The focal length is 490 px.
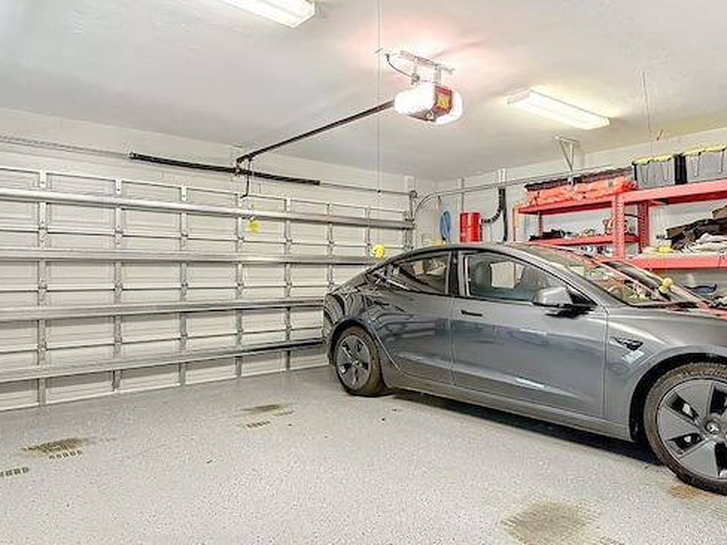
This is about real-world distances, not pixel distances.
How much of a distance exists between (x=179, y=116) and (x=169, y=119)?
156 millimetres

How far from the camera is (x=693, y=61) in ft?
11.0

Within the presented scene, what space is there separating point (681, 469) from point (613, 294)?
100cm

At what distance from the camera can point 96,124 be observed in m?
4.67

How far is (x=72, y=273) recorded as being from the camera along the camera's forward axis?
4480mm

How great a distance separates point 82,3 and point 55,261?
2.56m

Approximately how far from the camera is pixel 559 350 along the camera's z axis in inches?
117

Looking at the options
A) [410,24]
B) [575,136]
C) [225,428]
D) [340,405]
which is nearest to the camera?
[410,24]

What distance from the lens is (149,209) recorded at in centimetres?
487

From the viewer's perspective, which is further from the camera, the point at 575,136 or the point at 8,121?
the point at 575,136

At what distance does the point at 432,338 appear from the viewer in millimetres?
3720

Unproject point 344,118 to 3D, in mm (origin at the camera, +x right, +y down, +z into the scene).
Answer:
(-173, -1435, 4569)

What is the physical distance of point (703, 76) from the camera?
142 inches

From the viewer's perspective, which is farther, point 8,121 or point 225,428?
point 8,121

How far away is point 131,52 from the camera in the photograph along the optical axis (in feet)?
10.5

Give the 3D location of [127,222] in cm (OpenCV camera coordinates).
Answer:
(-230, -49, 477)

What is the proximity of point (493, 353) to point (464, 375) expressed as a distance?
0.31m

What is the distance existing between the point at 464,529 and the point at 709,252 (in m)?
3.74

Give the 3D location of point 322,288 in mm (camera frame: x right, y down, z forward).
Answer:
(-514, 195, 6165)

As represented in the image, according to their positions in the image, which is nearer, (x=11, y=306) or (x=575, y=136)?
(x=11, y=306)

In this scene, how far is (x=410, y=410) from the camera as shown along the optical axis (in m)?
3.93

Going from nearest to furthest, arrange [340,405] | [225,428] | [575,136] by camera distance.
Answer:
[225,428] → [340,405] → [575,136]

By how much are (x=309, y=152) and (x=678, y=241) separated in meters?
4.02
